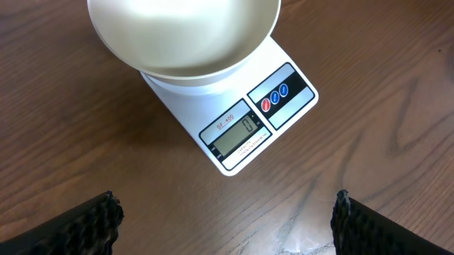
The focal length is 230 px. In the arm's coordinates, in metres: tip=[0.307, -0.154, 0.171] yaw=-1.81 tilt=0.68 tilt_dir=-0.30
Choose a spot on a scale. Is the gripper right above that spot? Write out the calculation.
Scale: at (235, 112)
Going straight down, the gripper lands at: (220, 189)
Gap right in the picture ≈ 0.015 m
Gap up in the picture ≈ 0.086 m
Picture right, in the arm's axes = (cos(yaw), sin(yaw)) = (cos(-1.81), sin(-1.81)) = (-0.237, -0.972)
Picture up, in the arm's axes = (-sin(yaw), cos(yaw)) = (0.972, -0.237)
Move = gap right × picture right + gap up × picture up = 0.015 × (-0.237, -0.972) + 0.086 × (0.972, -0.237) = (0.080, -0.035) m
Goal = tip + move = (0.307, -0.154) + (0.080, -0.035) = (0.387, -0.189) m
Length of the move = √(0.080² + (-0.035)²) = 0.087 m
Lined up (within 0.02 m)? 0.087 ≥ 0.02, so no
